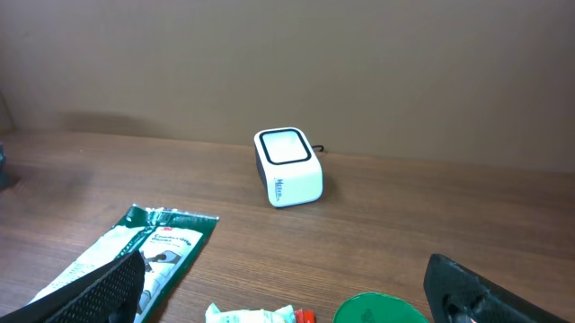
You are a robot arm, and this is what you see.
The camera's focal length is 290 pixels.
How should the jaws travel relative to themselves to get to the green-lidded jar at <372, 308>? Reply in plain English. The fingertips need to go 2.3 inches to the right, 4.0 inches down and 2.6 inches forward.
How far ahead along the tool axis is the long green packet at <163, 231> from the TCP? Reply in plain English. Roughly 9.2 inches.
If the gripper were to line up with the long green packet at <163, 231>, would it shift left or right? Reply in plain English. Left, that's it.
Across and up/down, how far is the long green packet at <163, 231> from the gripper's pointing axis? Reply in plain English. The alignment correction needed for the long green packet at <163, 231> in the end effector's frame is 6.3 inches to the left and 6.7 inches down.
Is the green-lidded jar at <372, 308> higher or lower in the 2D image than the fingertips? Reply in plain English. In the 2D image, the green-lidded jar at <372, 308> appears lower than the fingertips.
